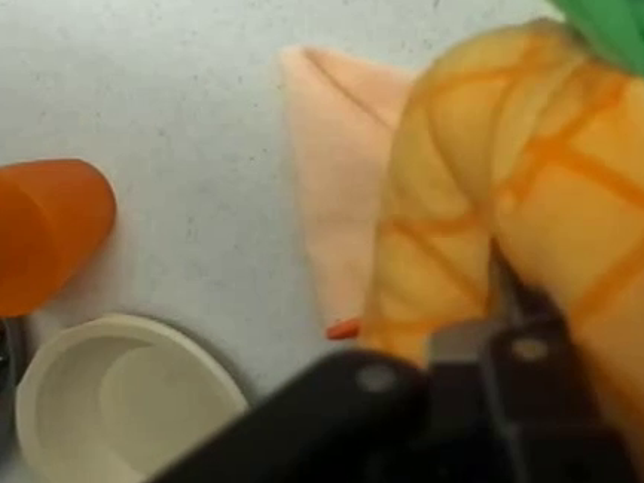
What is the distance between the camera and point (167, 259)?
0.64 meters
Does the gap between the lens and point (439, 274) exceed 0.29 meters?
no
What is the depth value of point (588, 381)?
0.12 meters
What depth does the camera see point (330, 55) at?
0.55 meters
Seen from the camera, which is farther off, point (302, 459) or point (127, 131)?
point (127, 131)
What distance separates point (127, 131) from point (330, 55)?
0.13 meters
